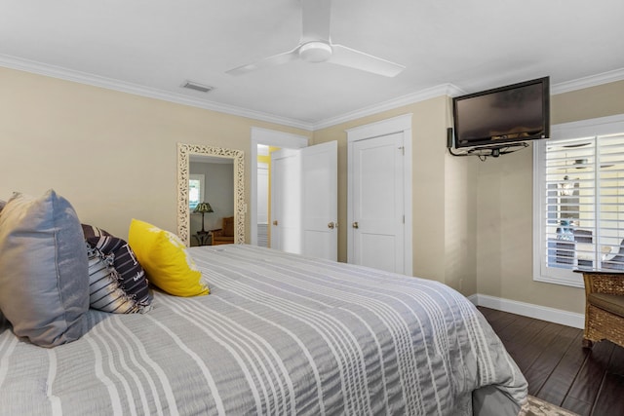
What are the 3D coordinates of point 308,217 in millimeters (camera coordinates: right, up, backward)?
(-49, -141, -4418)

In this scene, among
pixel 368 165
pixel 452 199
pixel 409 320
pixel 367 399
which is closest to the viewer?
pixel 367 399

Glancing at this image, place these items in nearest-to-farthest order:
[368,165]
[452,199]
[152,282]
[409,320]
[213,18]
[409,320] → [152,282] → [213,18] → [452,199] → [368,165]

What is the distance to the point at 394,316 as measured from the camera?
1.18m

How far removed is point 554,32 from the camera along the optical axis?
87.6 inches

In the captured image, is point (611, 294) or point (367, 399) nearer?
point (367, 399)

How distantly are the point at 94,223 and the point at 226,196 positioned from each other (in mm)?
1395

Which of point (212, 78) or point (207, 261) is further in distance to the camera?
point (212, 78)

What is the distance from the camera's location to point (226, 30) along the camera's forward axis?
2211mm

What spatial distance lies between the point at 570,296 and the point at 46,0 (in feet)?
16.1

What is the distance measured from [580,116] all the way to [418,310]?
313 cm

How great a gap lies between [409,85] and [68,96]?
3347mm

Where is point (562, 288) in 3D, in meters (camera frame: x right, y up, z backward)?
(2.55, -0.83, -3.12)

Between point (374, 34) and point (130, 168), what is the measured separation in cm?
270

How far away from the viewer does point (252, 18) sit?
6.74ft

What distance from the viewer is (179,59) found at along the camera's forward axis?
2660 millimetres

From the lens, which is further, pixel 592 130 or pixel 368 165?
pixel 368 165

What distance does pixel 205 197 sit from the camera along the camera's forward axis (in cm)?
369

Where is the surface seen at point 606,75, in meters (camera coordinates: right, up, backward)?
(2.76, 1.24, -2.86)

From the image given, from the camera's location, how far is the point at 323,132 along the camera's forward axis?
15.4 ft

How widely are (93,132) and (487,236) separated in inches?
174

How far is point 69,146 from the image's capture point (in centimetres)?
288

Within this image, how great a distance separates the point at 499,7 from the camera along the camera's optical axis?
1949 mm
